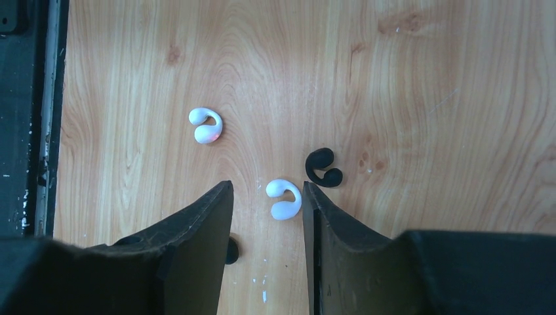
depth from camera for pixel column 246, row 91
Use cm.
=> About 20.8 centimeters.
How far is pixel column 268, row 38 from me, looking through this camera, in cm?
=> About 20.3 centimeters.
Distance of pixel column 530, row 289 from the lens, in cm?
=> About 3.0 centimeters.
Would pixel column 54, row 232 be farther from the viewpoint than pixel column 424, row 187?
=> Yes.
